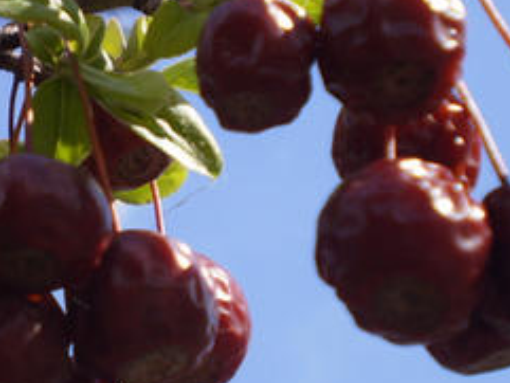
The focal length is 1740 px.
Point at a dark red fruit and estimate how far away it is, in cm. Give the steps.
Location: (405, 250)
Opposite edges: (373, 163), (436, 341)
Size in the image = √((436 - 373)² + (341 - 163)²) = 189 px
Actual size ≈ 1.6 cm
Distance = focal length · actual size / size in the image = 1740 · 1.6 / 189 = 14.7 cm
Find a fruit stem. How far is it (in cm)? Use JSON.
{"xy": [483, 3], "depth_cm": 16.5}
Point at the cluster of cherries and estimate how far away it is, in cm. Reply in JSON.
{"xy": [434, 170], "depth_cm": 15.0}
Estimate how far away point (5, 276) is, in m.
0.157
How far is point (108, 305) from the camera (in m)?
0.156
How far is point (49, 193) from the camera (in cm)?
15.7
